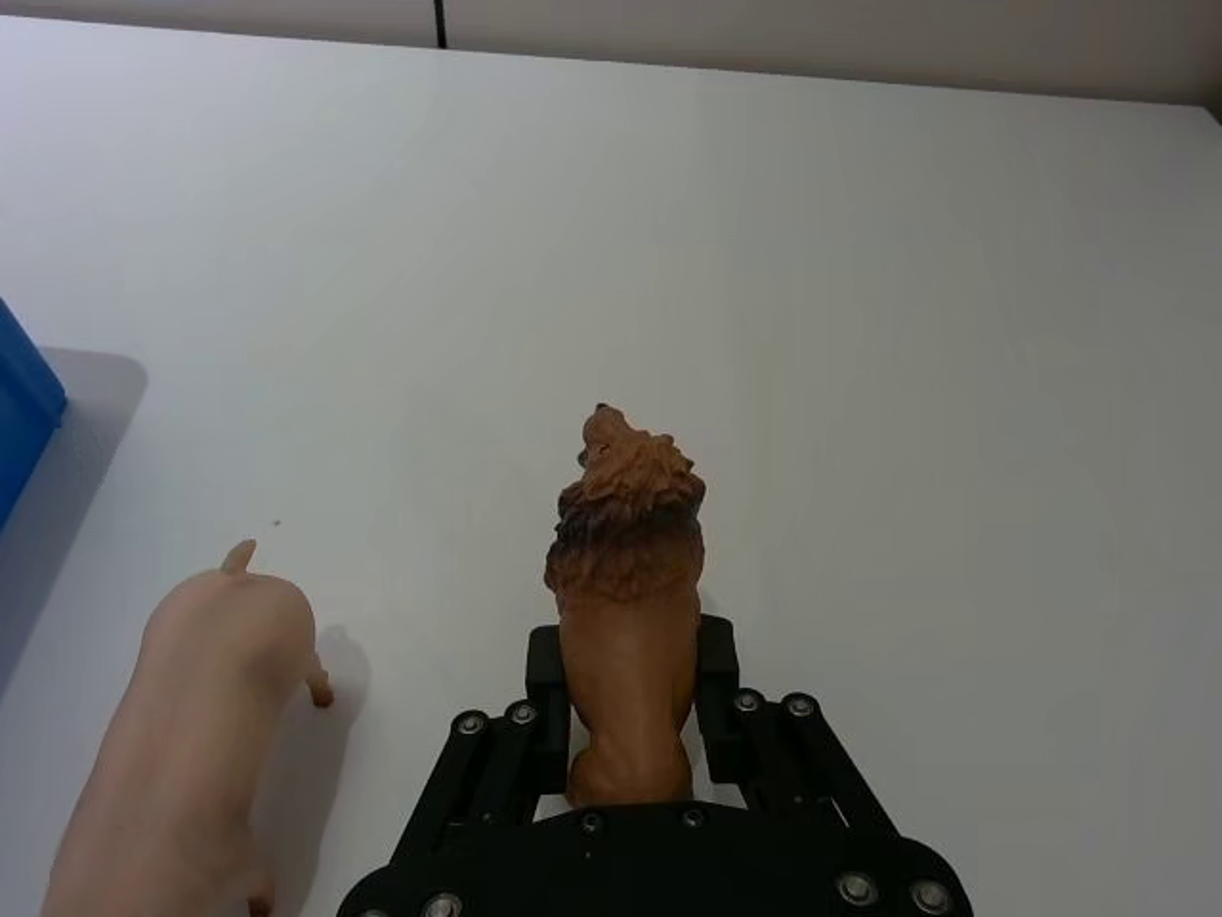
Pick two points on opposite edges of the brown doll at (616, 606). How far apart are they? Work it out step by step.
Actual span ≈ 3.0 cm
Endpoints: (558, 603), (699, 611)
Apparent span = √((699 - 558)² + (611 - 603)²) = 141 px
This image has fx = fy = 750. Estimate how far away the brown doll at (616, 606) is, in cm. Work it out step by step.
Distance = focal length × actual span / apparent span = 750 × 3.0 / 141 = 16.0 cm
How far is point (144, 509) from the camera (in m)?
0.214
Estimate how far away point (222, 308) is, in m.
0.265
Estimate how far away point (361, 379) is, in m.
0.251
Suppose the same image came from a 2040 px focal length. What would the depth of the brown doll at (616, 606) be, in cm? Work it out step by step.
Distance = focal length × actual span / apparent span = 2040 × 3.0 / 141 = 43.4 cm
